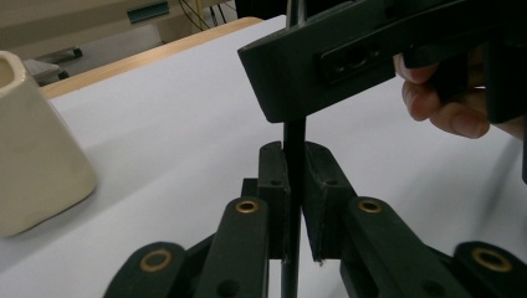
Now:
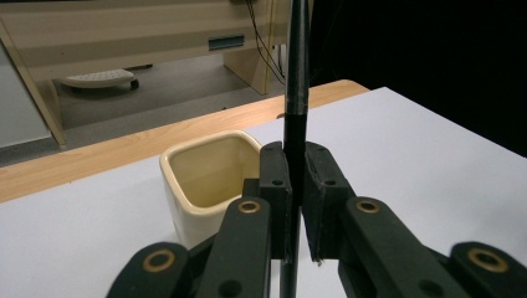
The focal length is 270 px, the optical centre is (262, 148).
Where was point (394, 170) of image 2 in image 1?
hidden
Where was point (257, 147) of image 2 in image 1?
[15, 64]
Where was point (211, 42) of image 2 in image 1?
[131, 14]
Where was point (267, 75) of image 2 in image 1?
hidden
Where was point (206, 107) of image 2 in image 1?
hidden
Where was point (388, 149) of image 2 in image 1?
hidden
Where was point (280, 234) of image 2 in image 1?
on the gripper
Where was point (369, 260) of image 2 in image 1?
on the gripper
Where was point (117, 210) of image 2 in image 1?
out of view
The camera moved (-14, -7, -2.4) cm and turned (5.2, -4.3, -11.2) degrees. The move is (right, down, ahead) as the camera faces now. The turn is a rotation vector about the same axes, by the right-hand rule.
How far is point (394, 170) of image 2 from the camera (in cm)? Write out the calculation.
Same point in image 1: hidden, so can't triangulate
Depth ≈ 37.9 cm
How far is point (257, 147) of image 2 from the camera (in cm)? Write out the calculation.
Same point in image 1: (15, 64)
Lens distortion: small
Without the rotation = (15, 64) rotated by (-5.2, 4.3, 11.2) degrees = (73, 54)
Shift in x = 73 − 257 = -184 px
Pixels from centre = 73 − 262 = -189 px
Depth = (focal length × move right − pixels from centre × move ahead) ÷ shift = (270 × (-14) − (-189) × (-2.4)) ÷ (-184) = (-3780 − 453.6) ÷ (-184) = -4233.6 ÷ (-184) = 23.0 cm
